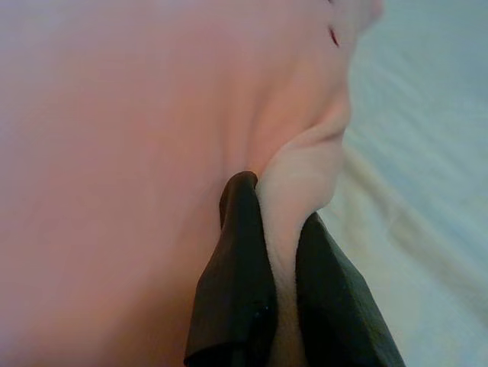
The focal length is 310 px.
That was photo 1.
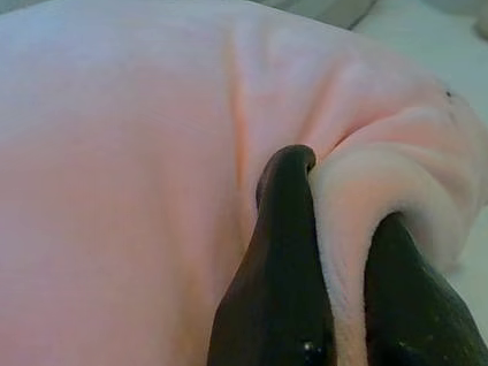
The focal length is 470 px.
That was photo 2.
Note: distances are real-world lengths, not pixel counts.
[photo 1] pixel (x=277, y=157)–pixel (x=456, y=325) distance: 8 inches
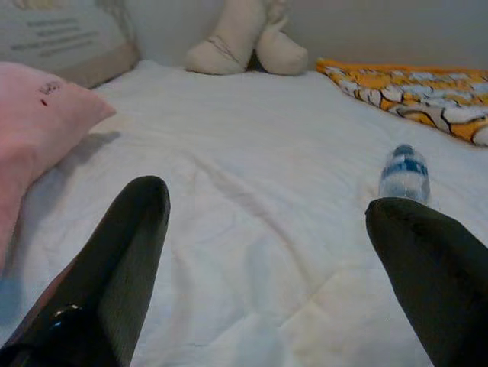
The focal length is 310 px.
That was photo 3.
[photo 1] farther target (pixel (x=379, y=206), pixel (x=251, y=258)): pixel (x=379, y=206)
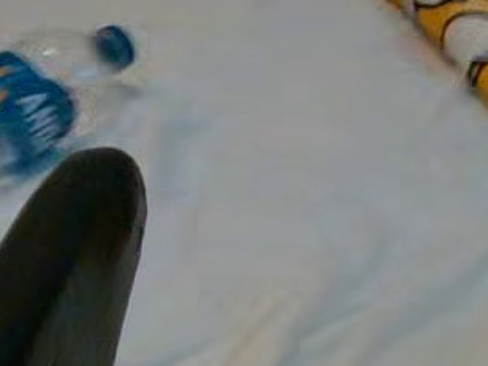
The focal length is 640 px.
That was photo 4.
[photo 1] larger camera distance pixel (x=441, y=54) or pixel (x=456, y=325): pixel (x=441, y=54)
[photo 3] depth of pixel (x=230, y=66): 45 inches
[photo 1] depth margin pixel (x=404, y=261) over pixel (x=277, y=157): 5 inches
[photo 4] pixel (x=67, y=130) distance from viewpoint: 15 inches
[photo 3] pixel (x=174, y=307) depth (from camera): 11 inches
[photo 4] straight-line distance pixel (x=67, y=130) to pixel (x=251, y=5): 11 inches
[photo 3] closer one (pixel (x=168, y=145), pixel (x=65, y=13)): pixel (x=168, y=145)
